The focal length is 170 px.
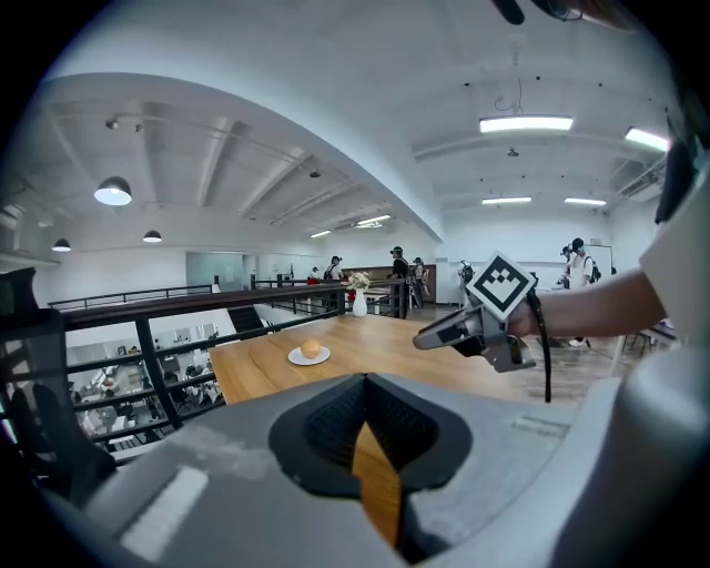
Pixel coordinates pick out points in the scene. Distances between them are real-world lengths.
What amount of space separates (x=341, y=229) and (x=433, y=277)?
3.477 m

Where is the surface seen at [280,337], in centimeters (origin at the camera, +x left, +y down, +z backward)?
(36.8, 24.8, -73.6)

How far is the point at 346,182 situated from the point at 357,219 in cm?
173.9

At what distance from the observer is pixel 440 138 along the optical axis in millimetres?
2139

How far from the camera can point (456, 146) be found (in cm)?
215.6

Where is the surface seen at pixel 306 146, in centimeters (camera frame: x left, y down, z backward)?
(40.8, -111.8, -108.9)

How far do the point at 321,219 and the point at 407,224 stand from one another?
9.794 ft

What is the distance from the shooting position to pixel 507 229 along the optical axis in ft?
11.686

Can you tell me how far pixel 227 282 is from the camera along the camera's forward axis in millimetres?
4800

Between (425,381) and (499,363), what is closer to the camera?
(499,363)

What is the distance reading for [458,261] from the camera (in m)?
4.464

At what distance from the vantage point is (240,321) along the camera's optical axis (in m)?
4.434

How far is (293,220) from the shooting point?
18.920 feet

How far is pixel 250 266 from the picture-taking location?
5.307 meters

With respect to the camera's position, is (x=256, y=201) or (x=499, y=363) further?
(x=256, y=201)

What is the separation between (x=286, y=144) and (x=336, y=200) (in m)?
2.284

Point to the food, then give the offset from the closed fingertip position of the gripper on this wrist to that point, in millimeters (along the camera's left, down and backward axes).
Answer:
(312, 347), offset (162, 158, -431)

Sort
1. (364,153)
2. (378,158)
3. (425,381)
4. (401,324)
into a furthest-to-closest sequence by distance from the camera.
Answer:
(378,158), (364,153), (401,324), (425,381)
